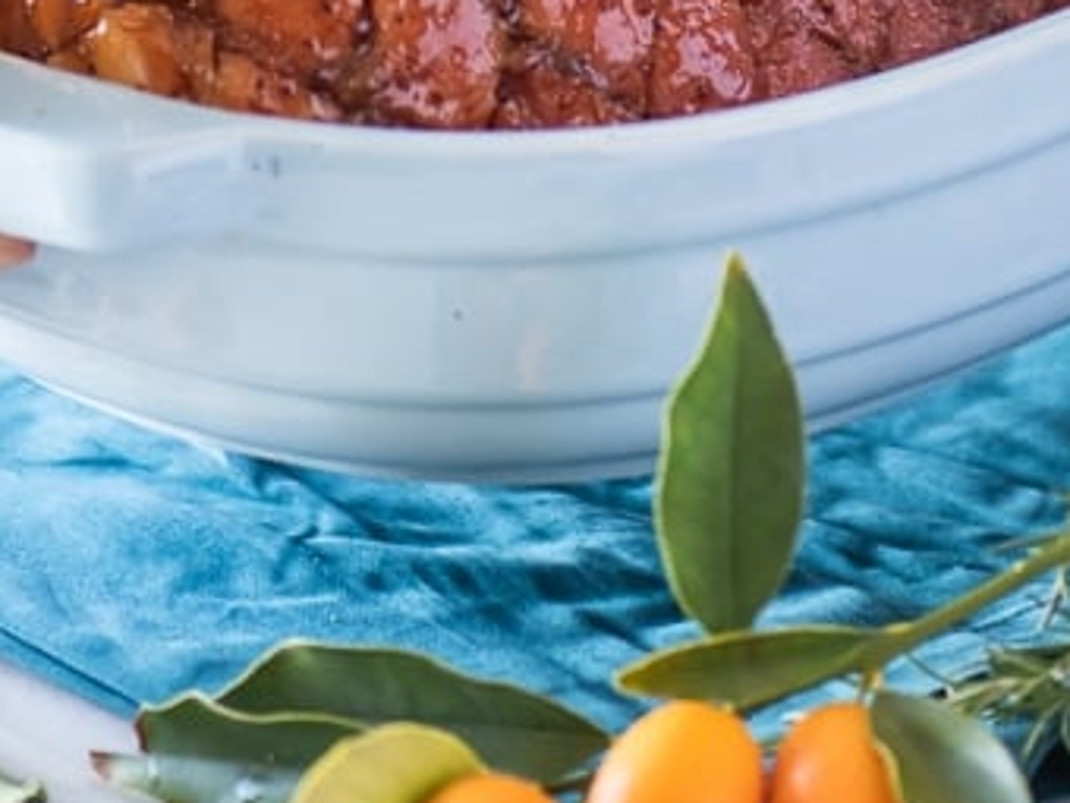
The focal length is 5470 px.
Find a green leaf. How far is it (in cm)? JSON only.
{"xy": [316, 716], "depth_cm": 96.6}
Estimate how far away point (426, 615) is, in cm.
106.0
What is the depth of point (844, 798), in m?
0.959
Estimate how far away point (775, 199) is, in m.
1.003
